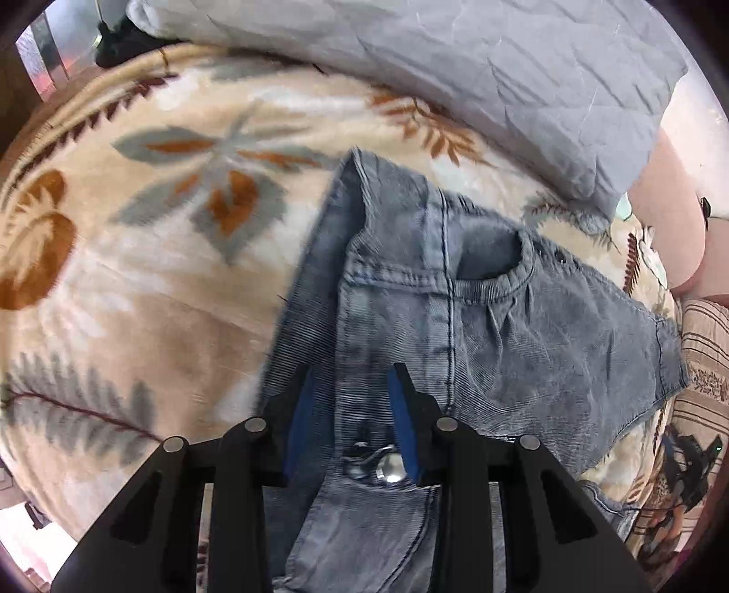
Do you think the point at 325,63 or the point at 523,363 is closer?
the point at 523,363

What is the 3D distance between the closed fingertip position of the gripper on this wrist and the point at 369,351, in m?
0.01

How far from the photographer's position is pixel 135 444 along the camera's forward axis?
103 millimetres

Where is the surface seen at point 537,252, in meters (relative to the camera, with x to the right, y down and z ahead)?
(0.162, -0.039, 0.201)

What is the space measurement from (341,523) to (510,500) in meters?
0.09

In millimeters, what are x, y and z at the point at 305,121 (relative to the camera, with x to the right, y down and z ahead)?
(-33, -131, 176)

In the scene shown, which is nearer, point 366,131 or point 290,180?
point 290,180

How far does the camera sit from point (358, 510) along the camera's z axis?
0.11 meters

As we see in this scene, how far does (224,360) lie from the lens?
0.416 ft

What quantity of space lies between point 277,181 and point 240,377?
117mm

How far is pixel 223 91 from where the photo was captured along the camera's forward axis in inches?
6.48

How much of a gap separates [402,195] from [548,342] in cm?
15.3

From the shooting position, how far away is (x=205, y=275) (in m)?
0.13

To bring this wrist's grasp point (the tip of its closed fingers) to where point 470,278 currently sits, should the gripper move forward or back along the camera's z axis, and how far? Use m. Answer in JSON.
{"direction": "forward", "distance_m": 0.035}

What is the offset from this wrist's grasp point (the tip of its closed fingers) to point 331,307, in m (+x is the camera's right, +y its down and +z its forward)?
(-0.009, -0.030, 0.007)

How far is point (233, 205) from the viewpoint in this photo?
0.15 metres

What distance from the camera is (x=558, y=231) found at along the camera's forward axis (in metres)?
0.23

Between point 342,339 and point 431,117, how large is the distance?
21.1cm

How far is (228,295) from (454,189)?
0.589 ft

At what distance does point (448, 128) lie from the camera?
0.693ft

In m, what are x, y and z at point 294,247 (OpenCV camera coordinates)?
(-0.032, -0.028, 0.152)

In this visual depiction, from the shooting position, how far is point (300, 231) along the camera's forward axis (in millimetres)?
156

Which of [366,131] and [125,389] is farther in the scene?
[366,131]

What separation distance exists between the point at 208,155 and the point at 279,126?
0.181 feet

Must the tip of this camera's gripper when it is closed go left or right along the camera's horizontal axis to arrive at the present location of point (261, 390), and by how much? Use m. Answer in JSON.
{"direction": "left", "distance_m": 0.042}
